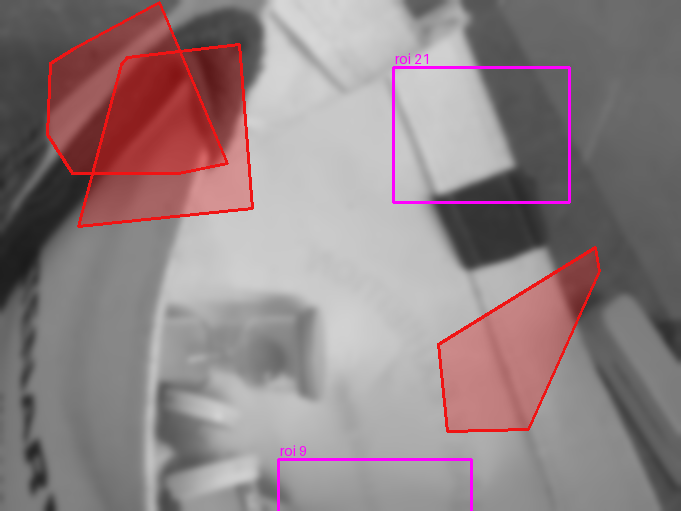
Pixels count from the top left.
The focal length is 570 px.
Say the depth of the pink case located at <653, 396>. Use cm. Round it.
61
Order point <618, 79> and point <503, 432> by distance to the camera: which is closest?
point <503, 432>
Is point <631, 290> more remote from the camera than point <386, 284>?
Yes
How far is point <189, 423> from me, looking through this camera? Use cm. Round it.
29
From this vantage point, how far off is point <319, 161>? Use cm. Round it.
28
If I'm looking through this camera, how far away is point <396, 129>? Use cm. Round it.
27
